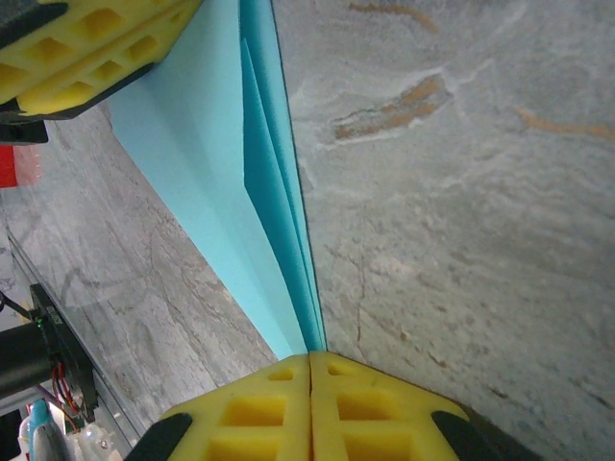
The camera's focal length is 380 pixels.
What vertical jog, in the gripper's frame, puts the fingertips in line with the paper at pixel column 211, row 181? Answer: Go 3.7 centimetres up.
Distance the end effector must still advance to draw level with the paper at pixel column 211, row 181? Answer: The paper at pixel column 211, row 181 is 4.0 centimetres ahead.
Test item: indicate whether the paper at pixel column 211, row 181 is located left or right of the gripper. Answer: Pretty sure it's left.
